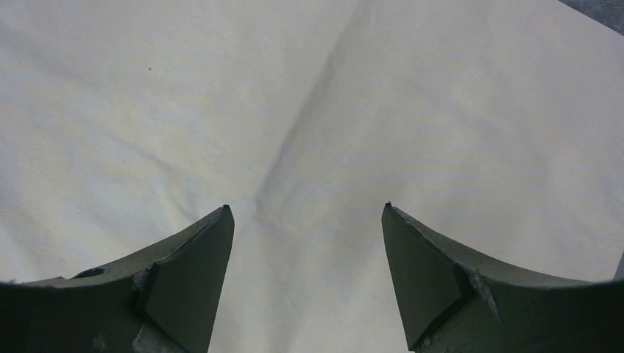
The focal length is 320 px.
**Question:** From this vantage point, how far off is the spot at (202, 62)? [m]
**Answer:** 0.278

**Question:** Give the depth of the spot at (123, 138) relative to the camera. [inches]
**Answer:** 10.7

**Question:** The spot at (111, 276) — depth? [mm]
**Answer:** 70

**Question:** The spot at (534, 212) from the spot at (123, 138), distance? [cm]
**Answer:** 36.7

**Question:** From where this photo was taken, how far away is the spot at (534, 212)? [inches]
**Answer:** 11.1

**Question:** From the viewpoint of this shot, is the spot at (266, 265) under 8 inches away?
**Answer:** no

